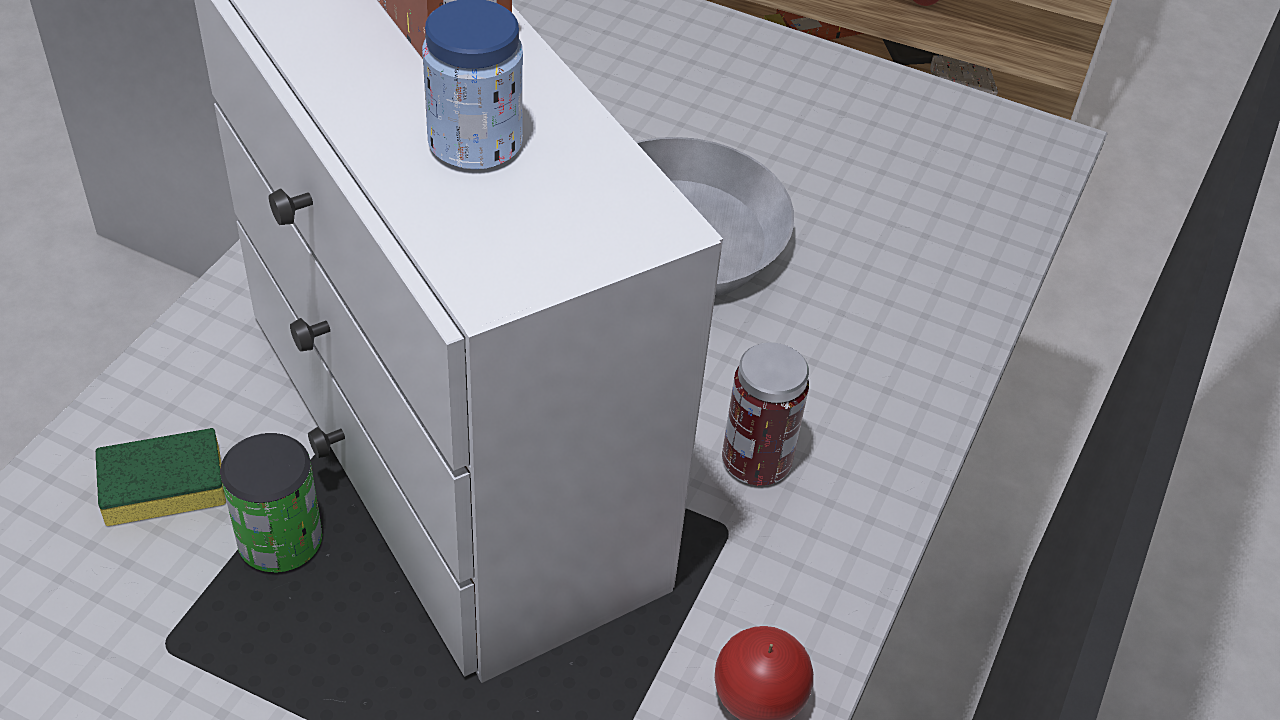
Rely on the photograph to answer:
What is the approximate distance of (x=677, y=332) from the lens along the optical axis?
3.380 feet

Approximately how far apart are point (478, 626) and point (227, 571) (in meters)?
0.26

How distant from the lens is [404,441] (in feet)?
3.64

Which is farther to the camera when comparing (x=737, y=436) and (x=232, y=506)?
(x=737, y=436)

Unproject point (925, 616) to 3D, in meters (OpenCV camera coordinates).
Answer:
(0.451, 0.405, 2.314)

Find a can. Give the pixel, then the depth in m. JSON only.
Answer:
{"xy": [272, 502], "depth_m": 1.206}

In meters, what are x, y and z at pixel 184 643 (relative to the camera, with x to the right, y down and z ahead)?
(-0.382, 0.238, 1.231)

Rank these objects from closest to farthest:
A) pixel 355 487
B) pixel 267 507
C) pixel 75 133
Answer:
pixel 267 507, pixel 355 487, pixel 75 133

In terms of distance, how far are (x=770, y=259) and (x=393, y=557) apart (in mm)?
507

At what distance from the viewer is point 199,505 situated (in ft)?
4.33

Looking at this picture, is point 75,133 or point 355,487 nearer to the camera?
point 355,487

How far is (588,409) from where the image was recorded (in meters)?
1.04

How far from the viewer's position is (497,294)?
94.1 centimetres

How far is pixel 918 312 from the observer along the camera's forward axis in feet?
5.10

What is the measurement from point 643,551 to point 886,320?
0.46 m

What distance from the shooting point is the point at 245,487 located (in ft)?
3.96

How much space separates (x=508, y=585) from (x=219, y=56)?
49.1cm

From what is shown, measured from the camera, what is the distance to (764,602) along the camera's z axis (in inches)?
51.05
